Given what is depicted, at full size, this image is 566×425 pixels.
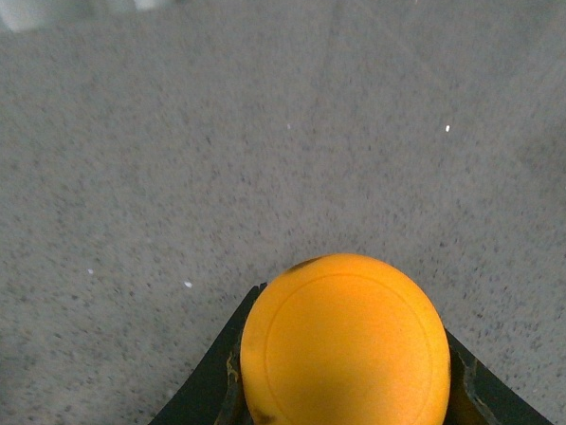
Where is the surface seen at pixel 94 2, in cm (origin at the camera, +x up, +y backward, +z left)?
(20.1, -36.2, 18.1)

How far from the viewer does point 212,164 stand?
0.858 ft

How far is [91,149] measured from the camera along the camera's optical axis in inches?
10.26

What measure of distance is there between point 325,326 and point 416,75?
322mm

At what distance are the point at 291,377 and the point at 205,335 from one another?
0.472 ft

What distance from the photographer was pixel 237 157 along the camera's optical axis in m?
0.266

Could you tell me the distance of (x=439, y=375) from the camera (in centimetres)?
6.6

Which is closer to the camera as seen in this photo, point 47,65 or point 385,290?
point 385,290

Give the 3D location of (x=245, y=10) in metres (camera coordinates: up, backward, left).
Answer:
(0.199, -0.372, 0.037)

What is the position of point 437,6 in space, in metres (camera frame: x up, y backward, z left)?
(0.224, -0.405, -0.168)

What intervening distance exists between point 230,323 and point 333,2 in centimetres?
40.2

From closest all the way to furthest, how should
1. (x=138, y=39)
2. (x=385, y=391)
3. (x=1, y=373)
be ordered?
1. (x=385, y=391)
2. (x=1, y=373)
3. (x=138, y=39)

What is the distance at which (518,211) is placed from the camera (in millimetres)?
260

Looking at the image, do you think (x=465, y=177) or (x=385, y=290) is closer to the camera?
(x=385, y=290)

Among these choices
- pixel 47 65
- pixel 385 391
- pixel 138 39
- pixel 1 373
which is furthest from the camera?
pixel 138 39

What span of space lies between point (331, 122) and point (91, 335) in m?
0.214

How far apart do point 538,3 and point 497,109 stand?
21.5 cm

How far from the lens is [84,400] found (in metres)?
0.178

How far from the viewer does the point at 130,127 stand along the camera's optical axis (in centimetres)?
27.4

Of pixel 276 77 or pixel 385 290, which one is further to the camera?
pixel 276 77

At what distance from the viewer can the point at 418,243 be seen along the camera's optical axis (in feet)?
0.786

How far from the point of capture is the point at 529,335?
0.693ft

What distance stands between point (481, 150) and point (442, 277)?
121 mm
